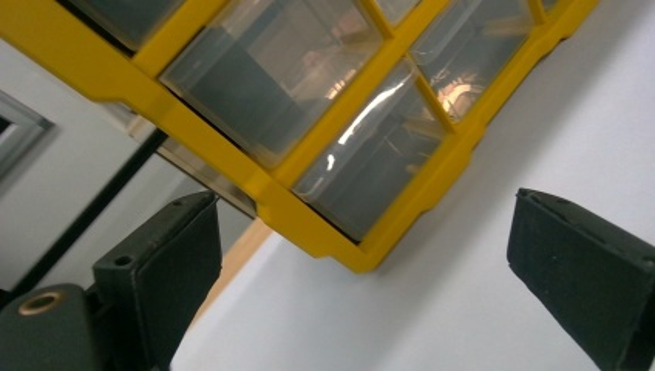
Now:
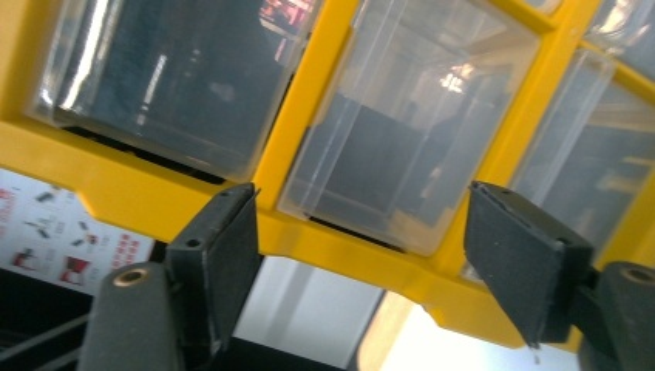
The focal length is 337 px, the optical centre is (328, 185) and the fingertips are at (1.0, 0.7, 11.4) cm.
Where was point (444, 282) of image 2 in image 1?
[278, 186]
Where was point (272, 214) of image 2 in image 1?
[155, 80]
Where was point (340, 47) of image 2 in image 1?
out of view
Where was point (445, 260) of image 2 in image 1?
[281, 175]
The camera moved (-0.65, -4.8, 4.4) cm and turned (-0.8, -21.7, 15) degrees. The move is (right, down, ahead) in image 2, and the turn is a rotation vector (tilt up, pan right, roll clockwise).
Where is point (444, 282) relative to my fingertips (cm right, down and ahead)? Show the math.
Match in image 1: (278, 186)
Lens distortion: small
Corrected for the turn = (278, 186) rotated by (0.8, 21.7, -15) degrees = (407, 177)
Shift in y = 177 - 282 = -105 px
Pixels from centre = 177 - 185 = -8 px
Depth = (focal length * move down - pixels from centre * move ahead) / shift = (337 * (-4.8) - (-8) * 4.4) / (-105) = (-1617.6 - (-35.2)) / (-105) = -1582.4 / (-105) = 15.1 cm
Right of the camera = (x - centre x) * depth / focal length = (444 - 328) * 15.1 / 337 = 5.2 cm
Down from the camera = (y - centre y) * depth / focal length = (282 - 185) * 15.1 / 337 = 4.3 cm
From the fingertips = (right, down, depth) - fingertips = (5.2, 4.3, 15.1) - (1.0, 0.7, 11.4) = (4.2, 3.6, 3.7) cm
If I closed now, would that point be between the fingertips? no
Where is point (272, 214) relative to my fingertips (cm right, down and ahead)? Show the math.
Match in image 1: (155, 80)
Lens distortion: small
Corrected for the turn = (155, 80) rotated by (0.8, 21.7, -15) degrees = (276, 115)
Shift in y = 115 - 214 = -99 px
Pixels from centre = 115 - 185 = -70 px
Depth = (focal length * move down - pixels from centre * move ahead) / shift = (337 * (-4.8) - (-70) * 4.4) / (-99) = (-1617.6 - (-308)) / (-99) = -1309.6 / (-99) = 13.2 cm
Right of the camera = (x - centre x) * depth / focal length = (272 - 328) * 13.2 / 337 = -2.2 cm
Down from the camera = (y - centre y) * depth / focal length = (214 - 185) * 13.2 / 337 = 1.1 cm
From the fingertips = (right, down, depth) - fingertips = (-2.2, 1.1, 13.2) - (1.0, 0.7, 11.4) = (-3.2, 0.4, 1.8) cm
If I closed now, would that point be between the fingertips? no
